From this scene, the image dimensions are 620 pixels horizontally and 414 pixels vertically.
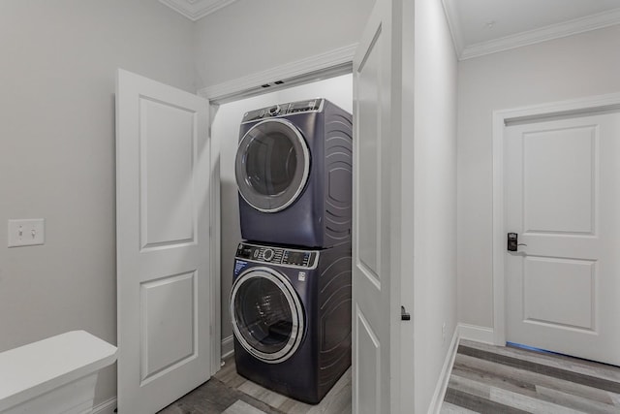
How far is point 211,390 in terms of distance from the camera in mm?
2002

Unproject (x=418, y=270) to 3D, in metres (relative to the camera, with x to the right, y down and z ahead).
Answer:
(0.48, 0.28, 1.32)

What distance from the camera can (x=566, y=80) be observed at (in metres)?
2.37

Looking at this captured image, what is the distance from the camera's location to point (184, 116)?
75.4 inches

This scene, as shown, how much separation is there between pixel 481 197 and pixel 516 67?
1121mm

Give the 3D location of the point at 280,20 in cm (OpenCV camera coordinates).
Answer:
(-18, -111, 179)

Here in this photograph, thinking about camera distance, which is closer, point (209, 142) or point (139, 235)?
point (139, 235)

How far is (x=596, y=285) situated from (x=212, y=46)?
340 cm

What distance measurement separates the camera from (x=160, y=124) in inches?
70.0

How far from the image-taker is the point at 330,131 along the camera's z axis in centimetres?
190

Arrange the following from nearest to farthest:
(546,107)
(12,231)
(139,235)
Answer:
(12,231) < (139,235) < (546,107)

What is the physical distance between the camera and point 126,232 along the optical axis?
5.34 feet

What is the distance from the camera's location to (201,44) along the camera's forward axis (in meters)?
2.14

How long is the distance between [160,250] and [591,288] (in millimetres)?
3193

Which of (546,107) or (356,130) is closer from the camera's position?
(356,130)

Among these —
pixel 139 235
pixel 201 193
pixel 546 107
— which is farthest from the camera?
pixel 546 107

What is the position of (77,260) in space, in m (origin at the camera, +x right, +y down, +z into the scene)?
(-1.22, 0.28, 1.58)

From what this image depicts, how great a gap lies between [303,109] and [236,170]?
2.05 ft

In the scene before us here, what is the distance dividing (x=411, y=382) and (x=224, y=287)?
1.91 m

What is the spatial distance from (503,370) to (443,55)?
90.3 inches

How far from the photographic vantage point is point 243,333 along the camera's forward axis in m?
2.02

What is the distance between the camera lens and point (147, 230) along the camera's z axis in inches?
68.0

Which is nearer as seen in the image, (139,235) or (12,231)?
(12,231)
